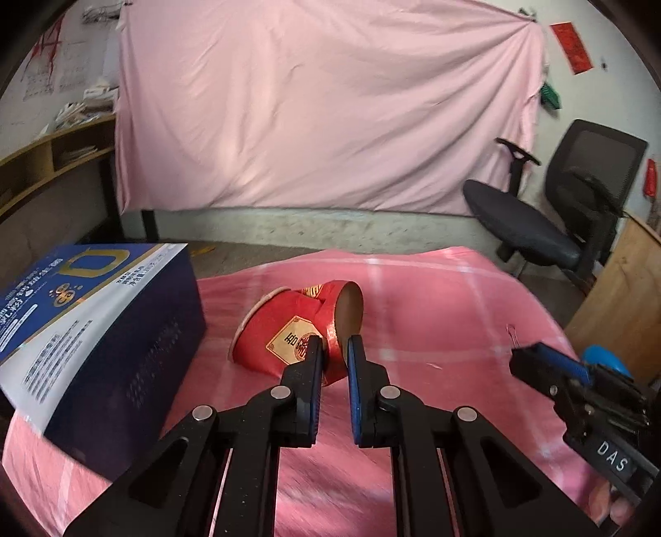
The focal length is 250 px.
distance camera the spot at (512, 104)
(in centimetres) ~69 centimetres
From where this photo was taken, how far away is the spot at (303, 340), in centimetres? ~13 centimetres
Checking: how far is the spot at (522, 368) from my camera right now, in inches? ~5 inches
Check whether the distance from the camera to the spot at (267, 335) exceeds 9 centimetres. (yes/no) Yes
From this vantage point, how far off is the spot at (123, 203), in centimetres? ~76 centimetres
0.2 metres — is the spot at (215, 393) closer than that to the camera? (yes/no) Yes
